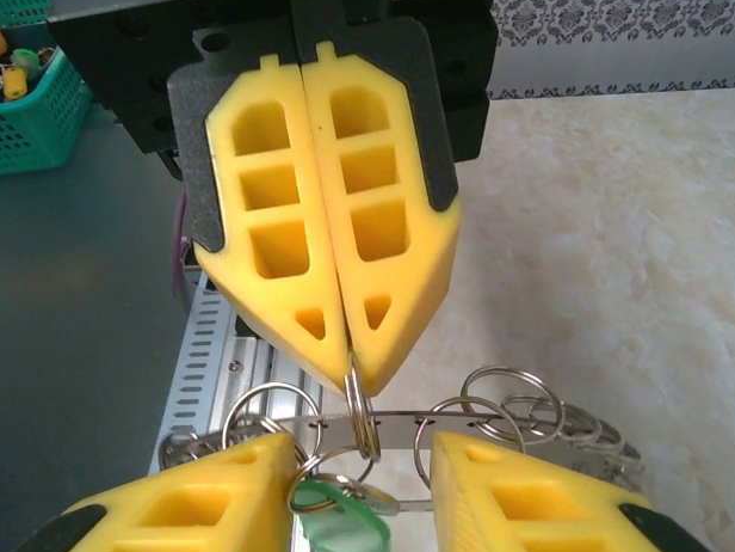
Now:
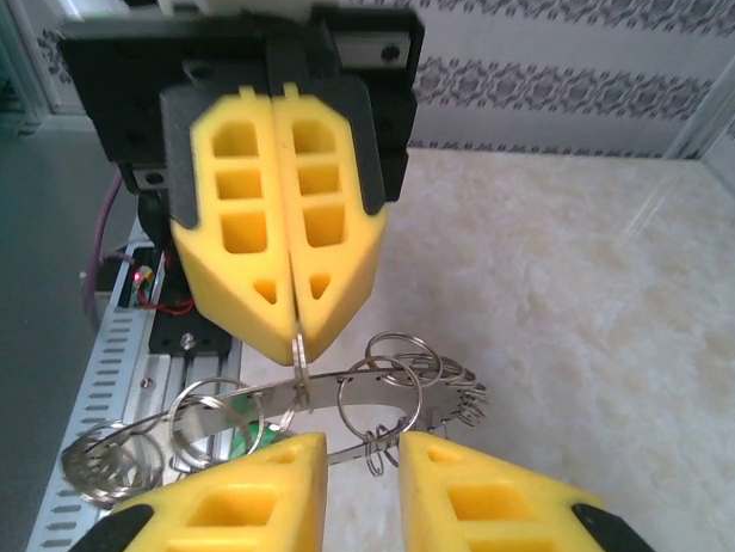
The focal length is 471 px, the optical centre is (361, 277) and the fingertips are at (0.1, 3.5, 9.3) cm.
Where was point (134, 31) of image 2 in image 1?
out of view
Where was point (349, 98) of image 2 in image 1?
[402, 51]
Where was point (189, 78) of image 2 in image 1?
[200, 53]
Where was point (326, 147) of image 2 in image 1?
[376, 123]
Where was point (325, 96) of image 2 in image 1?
[370, 53]
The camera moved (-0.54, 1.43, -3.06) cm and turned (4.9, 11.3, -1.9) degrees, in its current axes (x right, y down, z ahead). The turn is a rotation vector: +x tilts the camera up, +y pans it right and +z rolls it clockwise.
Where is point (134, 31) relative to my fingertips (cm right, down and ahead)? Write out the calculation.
In image 1: out of view, so can't triangulate
Depth by eye ≈ 11.9 cm
Right of the camera = (x - centre x) × depth / focal length = (134 - 361) × 11.9 / 471 = -5.7 cm
Down from the camera = (y - centre y) × depth / focal length = (31 - 277) × 11.9 / 471 = -6.2 cm
Offset = (right, down, depth) - fingertips = (-5.7, -6.2, 11.9) - (0.1, 3.5, 9.3) = (-5.8, -9.7, 2.6) cm
Between the fingers? no
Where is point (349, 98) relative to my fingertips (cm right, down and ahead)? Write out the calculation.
In image 1: (402, 51)
Lens distortion: small
Corrected for the turn = (402, 51) rotated by (-4.9, -11.3, 1.9) degrees = (316, 99)
Parallax in x = 316 - 349 = -33 px
Pixels from centre = 316 - 361 = -45 px
Depth = (focal length × move right - pixels from centre × move ahead) / parallax = (471 × (-0.54) - (-45) × (-3.06)) / (-33) = (-254.34 - 137.7) / (-33) = -392.04 / (-33) = 11.9 cm
Right of the camera = (x - centre x) × depth / focal length = (349 - 361) × 11.9 / 471 = -0.3 cm
Down from the camera = (y - centre y) × depth / focal length = (98 - 277) × 11.9 / 471 = -4.5 cm
Offset = (right, down, depth) - fingertips = (-0.3, -4.5, 11.9) - (0.1, 3.5, 9.3) = (-0.4, -8.0, 2.6) cm
Between the fingers? no
